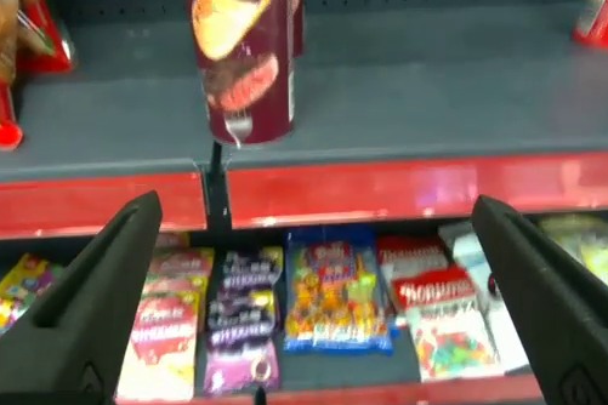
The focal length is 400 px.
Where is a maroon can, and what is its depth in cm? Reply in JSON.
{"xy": [243, 28], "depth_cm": 22.7}
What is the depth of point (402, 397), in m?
0.590
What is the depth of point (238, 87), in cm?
25.3
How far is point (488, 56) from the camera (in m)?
0.385
